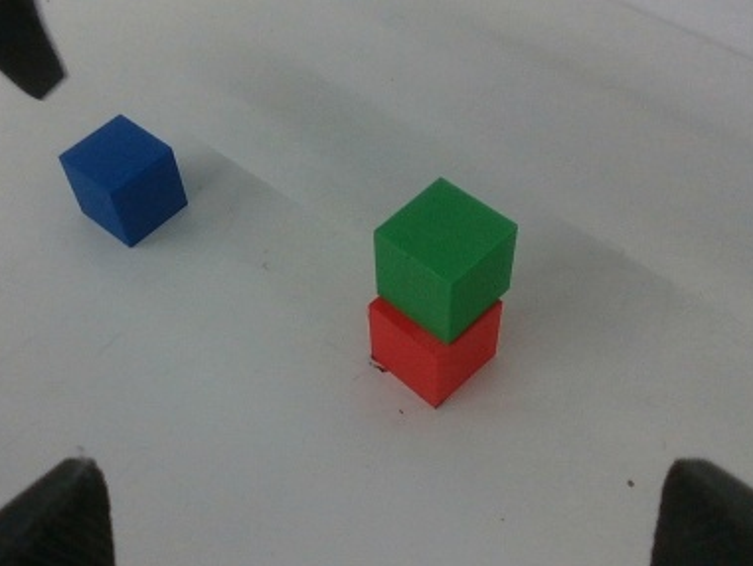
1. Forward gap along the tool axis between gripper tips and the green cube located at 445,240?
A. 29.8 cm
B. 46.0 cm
A
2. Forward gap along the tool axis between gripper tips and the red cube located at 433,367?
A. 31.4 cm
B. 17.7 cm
A
